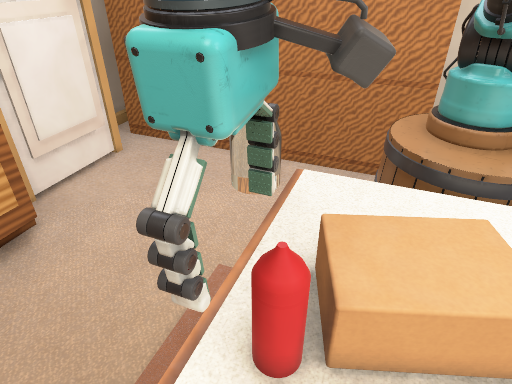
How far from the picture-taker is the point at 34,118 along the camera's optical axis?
1832 millimetres

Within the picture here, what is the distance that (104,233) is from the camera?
169.1 centimetres

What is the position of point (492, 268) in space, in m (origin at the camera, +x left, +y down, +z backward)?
(-0.224, 0.072, -0.334)

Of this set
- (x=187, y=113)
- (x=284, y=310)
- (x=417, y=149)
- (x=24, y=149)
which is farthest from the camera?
(x=24, y=149)

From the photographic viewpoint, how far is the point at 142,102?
0.178 metres

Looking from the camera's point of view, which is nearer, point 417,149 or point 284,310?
point 284,310

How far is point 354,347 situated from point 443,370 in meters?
0.090

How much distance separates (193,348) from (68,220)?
1662mm

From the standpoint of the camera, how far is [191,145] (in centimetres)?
18.4

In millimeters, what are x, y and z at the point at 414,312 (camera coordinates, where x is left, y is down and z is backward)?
(-131, 100, -292)

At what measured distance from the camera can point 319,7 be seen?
6.023 feet

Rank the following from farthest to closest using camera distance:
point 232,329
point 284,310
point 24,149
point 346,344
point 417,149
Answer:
point 24,149
point 417,149
point 232,329
point 346,344
point 284,310

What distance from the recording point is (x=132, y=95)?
8.450 ft

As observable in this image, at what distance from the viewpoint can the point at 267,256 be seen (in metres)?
0.286

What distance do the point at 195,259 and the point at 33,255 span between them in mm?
1679

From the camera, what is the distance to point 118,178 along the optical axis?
214.8cm

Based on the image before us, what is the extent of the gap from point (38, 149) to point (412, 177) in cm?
190.4

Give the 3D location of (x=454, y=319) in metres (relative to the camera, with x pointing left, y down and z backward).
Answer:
(-0.165, 0.106, -0.292)

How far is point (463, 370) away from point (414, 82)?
5.907 ft

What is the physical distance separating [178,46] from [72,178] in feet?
7.454

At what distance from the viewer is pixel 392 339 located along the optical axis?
0.311 metres

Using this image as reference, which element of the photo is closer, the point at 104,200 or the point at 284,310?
the point at 284,310
